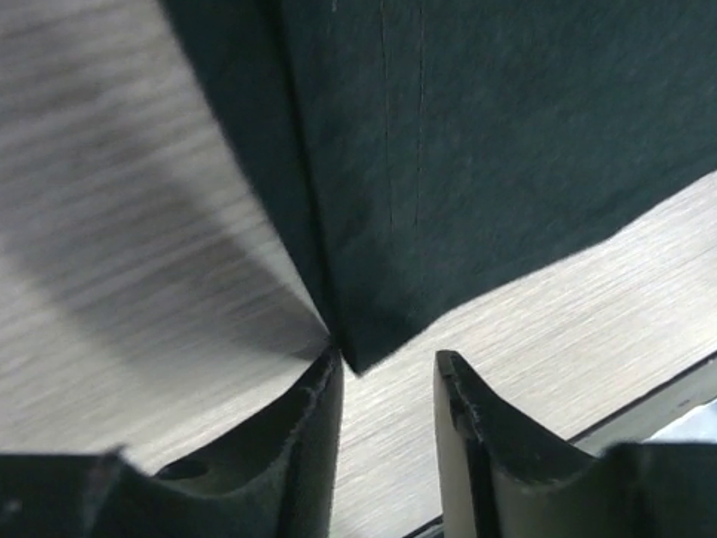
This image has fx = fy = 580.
(1) Length of the straight line joining the surface at <622, 299> and the surface at <362, 396>? Tell me briefly.
Solution: Roughly 4.5 inches in a straight line.
(2) Estimate, in the real 3D scene, the distance from the surface at <432, 482> to the surface at <395, 11>. Tell me briefly.
Solution: It's about 9.4 inches.
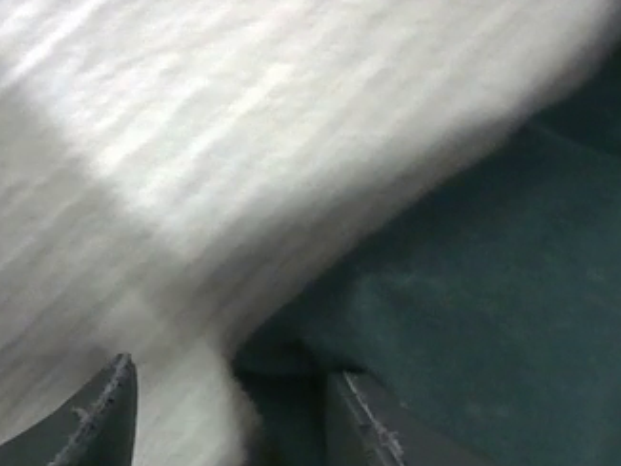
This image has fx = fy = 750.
(3) Length of the straight line joining the surface at <273, 65> and the surface at <286, 440>? Tell me briefly.
Solution: Roughly 3.1 inches in a straight line.
(4) Estimate, in the real 3D scene, the distance from the surface at <221, 291> to the surface at <421, 461>. Tell me briefly.
Solution: It's about 3.0 inches.
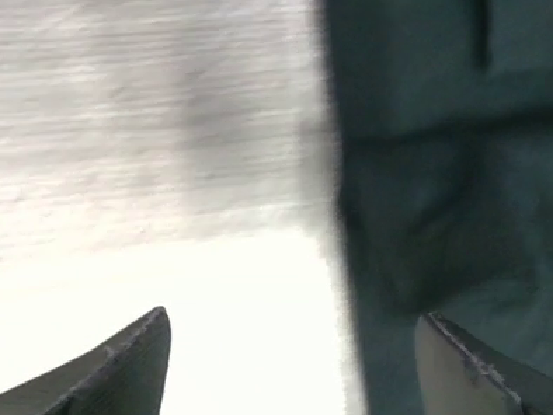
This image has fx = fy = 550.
(5) Length of the straight line joining the surface at <24, 321> and the surface at <184, 391>? Tell me briefly.
Solution: Roughly 2.5 inches in a straight line.
(6) Estimate, in the real 3D scene, the distance from the surface at <208, 142> to the surface at <54, 328>. Tell me briefly.
Solution: It's about 3.5 inches.
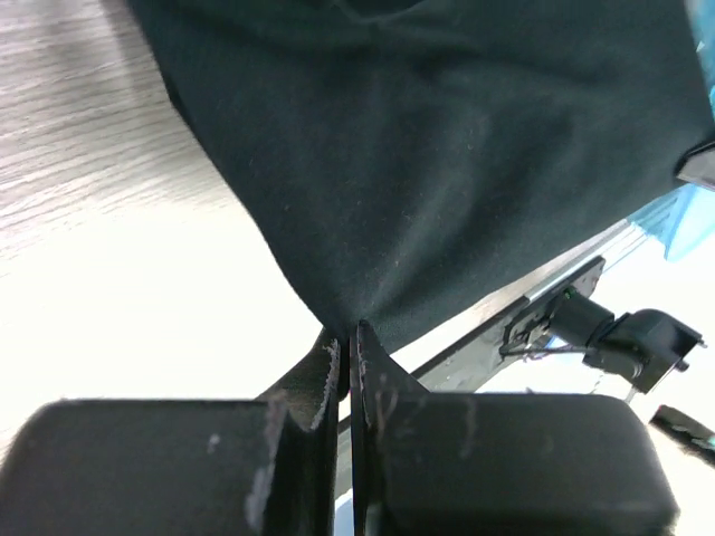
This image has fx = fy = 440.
(7) Length of the straight line joining the surface at <323, 153> and the surface at <169, 391>? Tell me briefly.
Solution: Roughly 6.5 inches in a straight line.
(8) Estimate, in the real 3D scene, the distance from the surface at <688, 32> to the surface at <553, 93>. Tell me briefly.
Solution: It's about 3.3 inches.
